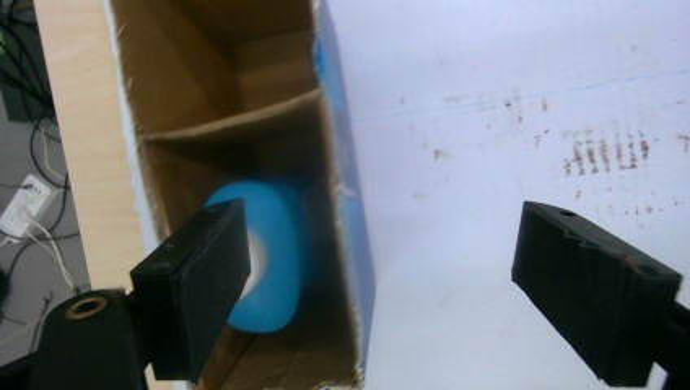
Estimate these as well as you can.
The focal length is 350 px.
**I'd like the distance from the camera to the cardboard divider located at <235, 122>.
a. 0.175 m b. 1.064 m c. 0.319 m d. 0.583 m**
a. 0.175 m

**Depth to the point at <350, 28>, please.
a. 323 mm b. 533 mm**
a. 323 mm

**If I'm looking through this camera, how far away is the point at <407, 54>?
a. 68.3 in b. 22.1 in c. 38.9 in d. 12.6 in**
d. 12.6 in

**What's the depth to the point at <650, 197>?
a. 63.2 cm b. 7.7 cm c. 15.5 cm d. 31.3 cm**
d. 31.3 cm

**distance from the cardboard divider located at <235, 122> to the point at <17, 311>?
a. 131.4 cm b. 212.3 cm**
a. 131.4 cm

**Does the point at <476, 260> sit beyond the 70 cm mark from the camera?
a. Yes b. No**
b. No

